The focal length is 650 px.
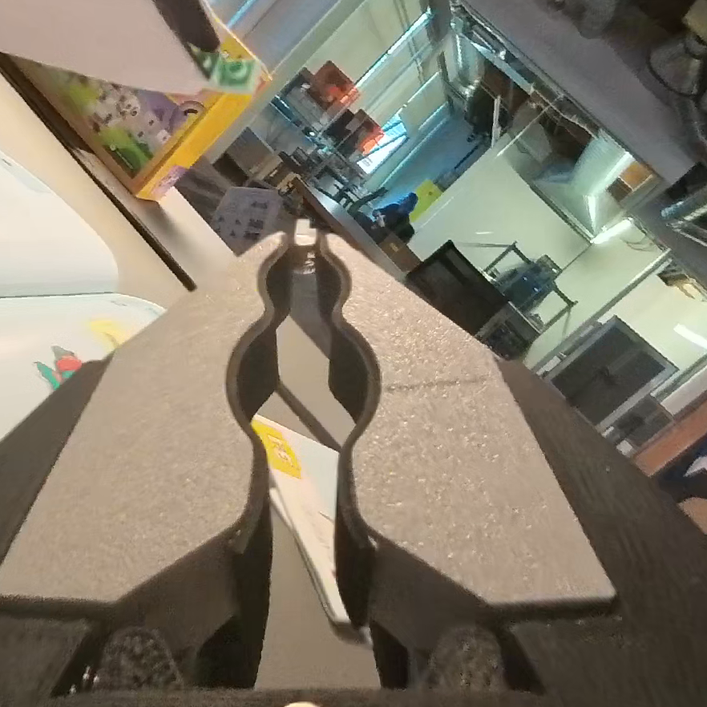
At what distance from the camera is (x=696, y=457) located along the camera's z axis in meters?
4.99

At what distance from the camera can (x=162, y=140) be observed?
18.84 inches

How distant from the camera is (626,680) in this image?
63mm

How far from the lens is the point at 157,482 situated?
0.08 metres

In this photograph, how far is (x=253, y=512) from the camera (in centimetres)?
7.5

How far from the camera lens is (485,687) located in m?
0.06

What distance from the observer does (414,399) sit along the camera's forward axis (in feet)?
0.30

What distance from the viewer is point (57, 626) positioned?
0.208 feet

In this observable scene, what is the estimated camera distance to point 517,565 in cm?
7.1
